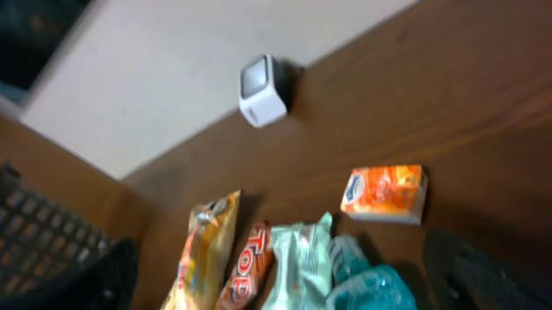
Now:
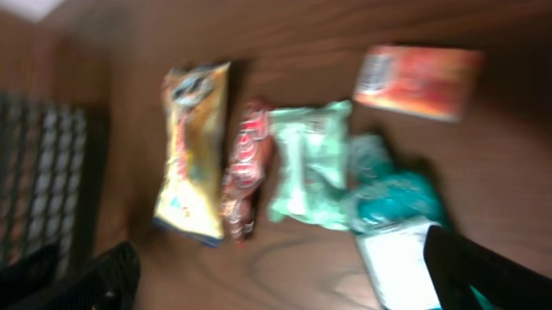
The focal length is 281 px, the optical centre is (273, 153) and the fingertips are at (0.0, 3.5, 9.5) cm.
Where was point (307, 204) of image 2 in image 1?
[292, 308]
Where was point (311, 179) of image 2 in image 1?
[299, 285]
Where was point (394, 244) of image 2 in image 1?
out of view
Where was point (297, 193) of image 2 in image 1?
[283, 295]
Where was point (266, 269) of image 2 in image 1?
out of view
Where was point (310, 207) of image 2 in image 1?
out of view
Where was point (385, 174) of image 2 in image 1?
[360, 269]
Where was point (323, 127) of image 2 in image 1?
[311, 234]
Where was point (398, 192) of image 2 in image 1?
[372, 285]
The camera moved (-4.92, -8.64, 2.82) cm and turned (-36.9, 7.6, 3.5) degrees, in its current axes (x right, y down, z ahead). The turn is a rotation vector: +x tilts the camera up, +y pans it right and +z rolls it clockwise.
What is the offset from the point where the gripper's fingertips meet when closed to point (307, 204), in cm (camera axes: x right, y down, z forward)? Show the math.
Match in image 1: (292, 308)
Lens distortion: small
Corrected for the turn = (292, 308) rotated by (36.9, -7.6, -3.5) degrees = (256, 113)
Shift in y = 113 − 204 = -91 px
Pixels from centre = 113 − 153 = -40 px
Depth = (focal length × move down − pixels from centre × move ahead) ÷ shift = (281 × (-8.64) − (-40) × 2.82) ÷ (-91) = (-2427.84 − (-112.8)) ÷ (-91) = -2315.04 ÷ (-91) = 25.4 cm
Right of the camera = (x − centre x) × depth ÷ focal length = (307 − 273) × 25.4 ÷ 281 = 3.1 cm
Down from the camera = (y − centre y) × depth ÷ focal length = (204 − 153) × 25.4 ÷ 281 = 4.6 cm
Offset = (right, down, depth) − fingertips = (3.1, 4.6, 25.4) − (0.0, 3.5, 9.5) = (3.1, 1.1, 15.9) cm
Would the fingertips close on that exact spot? no
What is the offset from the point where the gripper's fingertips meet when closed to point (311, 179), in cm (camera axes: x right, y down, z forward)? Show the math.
Match in image 1: (299, 285)
Lens distortion: small
Corrected for the turn = (299, 285) rotated by (36.9, -7.6, -3.5) degrees = (262, 94)
Shift in y = 94 − 179 = -85 px
Pixels from centre = 94 − 153 = -59 px
Depth = (focal length × move down − pixels from centre × move ahead) ÷ shift = (281 × (-8.64) − (-59) × 2.82) ÷ (-85) = (-2427.84 − (-166.38)) ÷ (-85) = -2261.46 ÷ (-85) = 26.6 cm
Right of the camera = (x − centre x) × depth ÷ focal length = (311 − 273) × 26.6 ÷ 281 = 3.6 cm
Down from the camera = (y − centre y) × depth ÷ focal length = (179 − 153) × 26.6 ÷ 281 = 2.5 cm
Offset = (right, down, depth) − fingertips = (3.6, 2.5, 26.6) − (0.0, 3.5, 9.5) = (3.6, -1.0, 17.1) cm
Would the fingertips close on that exact spot? no
